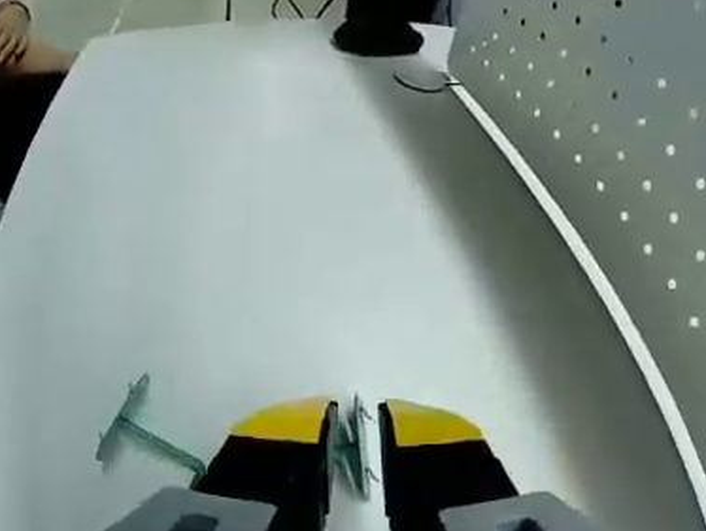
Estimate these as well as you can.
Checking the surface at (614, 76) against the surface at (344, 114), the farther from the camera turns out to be the surface at (344, 114).
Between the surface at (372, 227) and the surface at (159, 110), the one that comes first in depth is the surface at (372, 227).
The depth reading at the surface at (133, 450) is 5.3 inches.
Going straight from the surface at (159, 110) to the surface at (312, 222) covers 6.5 inches.
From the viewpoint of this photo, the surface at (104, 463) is 5.0 inches away.
